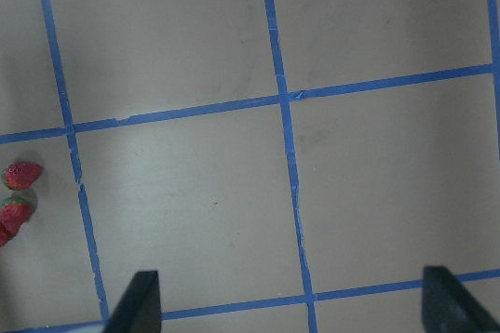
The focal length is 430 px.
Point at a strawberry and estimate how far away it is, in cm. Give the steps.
Pixel: (19, 177)
Opposite edges: (22, 162), (22, 189)
Size in the image = 189 − 162 = 27 px
Actual size ≈ 2.9 cm
Depth = focal length × actual size ÷ size in the image = 430 × 2.9 ÷ 27 = 46.2 cm
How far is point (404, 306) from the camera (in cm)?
51.0
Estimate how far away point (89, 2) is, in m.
0.469
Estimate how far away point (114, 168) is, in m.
0.492
